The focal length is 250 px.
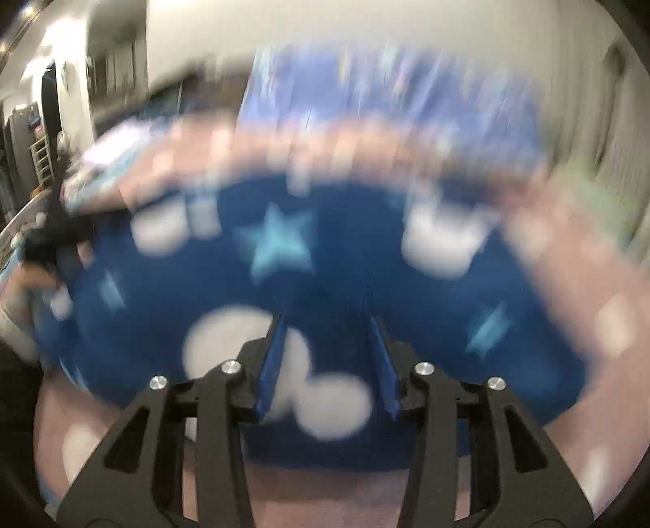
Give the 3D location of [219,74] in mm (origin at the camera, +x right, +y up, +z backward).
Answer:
(-569, 988, -998)

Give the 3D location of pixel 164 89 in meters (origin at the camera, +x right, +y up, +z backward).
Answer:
(-0.975, 1.017, -1.020)

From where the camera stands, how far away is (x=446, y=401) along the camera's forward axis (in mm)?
59

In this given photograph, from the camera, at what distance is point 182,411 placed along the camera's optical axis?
0.062 metres

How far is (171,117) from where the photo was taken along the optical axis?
0.929 meters

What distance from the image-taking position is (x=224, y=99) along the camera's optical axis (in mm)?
1044

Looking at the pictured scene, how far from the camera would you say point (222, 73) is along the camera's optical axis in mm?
1002

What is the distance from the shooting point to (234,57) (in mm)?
1028

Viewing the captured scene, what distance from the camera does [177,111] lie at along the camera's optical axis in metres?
1.080

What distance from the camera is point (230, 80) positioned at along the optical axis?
1.008 meters

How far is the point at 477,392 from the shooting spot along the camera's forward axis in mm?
67

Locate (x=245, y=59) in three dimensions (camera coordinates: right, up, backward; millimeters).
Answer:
(-448, 1114, -1030)
